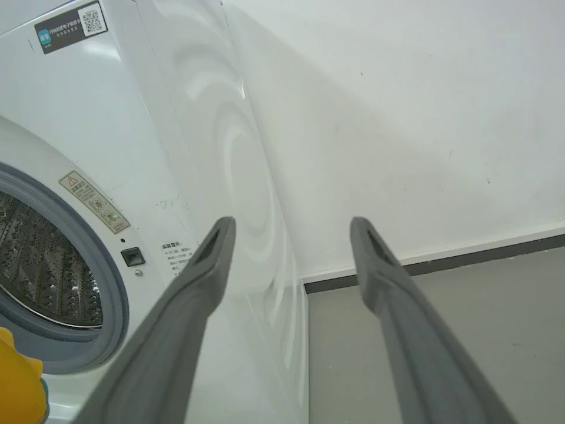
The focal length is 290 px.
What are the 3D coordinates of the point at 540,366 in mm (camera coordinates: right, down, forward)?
(511, 307, 542)

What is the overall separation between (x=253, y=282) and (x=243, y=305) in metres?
0.063

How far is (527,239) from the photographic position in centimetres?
79.8

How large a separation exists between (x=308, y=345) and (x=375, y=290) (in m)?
0.743

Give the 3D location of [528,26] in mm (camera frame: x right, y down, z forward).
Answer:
(567, -428, 623)

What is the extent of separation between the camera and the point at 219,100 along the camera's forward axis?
1.522 feet

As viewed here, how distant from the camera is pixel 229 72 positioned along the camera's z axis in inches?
21.86

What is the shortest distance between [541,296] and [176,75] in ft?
3.001

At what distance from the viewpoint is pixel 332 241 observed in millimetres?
864

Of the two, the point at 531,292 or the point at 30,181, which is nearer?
the point at 30,181

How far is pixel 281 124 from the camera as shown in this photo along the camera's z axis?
75.2cm

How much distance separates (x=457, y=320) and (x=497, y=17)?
71.6cm

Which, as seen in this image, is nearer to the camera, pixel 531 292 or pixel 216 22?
pixel 216 22

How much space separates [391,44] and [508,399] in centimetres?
77.7

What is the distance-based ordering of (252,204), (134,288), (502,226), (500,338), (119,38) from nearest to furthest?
(119,38) → (134,288) → (252,204) → (500,338) → (502,226)

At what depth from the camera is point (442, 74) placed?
678 millimetres

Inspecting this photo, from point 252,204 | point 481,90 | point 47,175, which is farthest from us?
point 481,90

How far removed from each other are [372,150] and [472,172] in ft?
0.909

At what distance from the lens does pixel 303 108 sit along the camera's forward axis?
2.407 ft

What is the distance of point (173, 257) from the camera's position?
1.021 feet

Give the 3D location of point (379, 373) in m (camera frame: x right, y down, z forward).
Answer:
(0.215, 0.358, 0.634)

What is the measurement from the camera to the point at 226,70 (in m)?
0.541

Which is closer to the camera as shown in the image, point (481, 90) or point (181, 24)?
point (181, 24)
